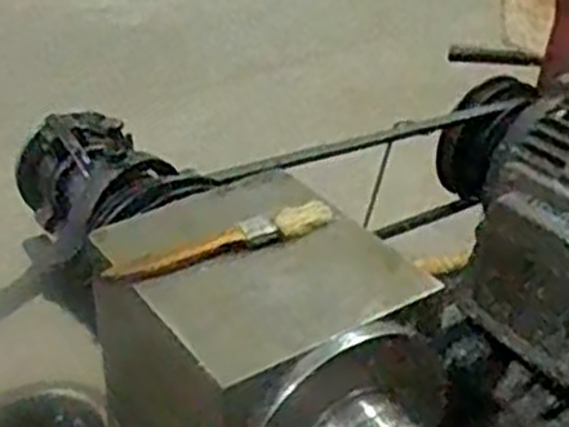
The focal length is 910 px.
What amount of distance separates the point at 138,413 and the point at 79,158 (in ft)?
0.734

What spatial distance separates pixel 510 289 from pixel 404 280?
0.187 m

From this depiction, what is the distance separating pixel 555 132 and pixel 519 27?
0.382m

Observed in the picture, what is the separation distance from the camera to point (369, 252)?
0.573m

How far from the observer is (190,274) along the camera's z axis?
56.1 cm

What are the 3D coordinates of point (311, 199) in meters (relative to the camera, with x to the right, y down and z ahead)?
(0.018, -0.010, 0.611)

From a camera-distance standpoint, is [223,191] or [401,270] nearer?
[401,270]

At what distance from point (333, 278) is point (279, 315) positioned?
0.141ft

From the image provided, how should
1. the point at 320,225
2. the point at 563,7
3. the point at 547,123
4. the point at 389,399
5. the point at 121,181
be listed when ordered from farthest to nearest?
the point at 563,7, the point at 547,123, the point at 121,181, the point at 320,225, the point at 389,399

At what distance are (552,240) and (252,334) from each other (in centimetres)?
27.3

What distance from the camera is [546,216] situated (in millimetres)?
686

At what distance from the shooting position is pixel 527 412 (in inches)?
29.88

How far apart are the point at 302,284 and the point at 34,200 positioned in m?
0.364

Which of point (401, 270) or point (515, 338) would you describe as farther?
point (515, 338)

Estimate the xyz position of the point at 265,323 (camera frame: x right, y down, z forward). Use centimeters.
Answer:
(-1.1, 6.3, 52.5)

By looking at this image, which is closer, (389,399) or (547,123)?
(389,399)

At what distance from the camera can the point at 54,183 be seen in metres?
0.788

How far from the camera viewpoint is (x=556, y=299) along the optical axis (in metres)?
0.693

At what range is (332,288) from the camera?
0.543 m

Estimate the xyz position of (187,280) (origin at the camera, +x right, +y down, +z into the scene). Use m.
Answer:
(-0.060, 0.041, 0.557)

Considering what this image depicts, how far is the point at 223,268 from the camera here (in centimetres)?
56.6

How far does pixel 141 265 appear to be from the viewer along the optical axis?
22.09 inches

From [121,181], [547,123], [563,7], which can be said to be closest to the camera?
[121,181]
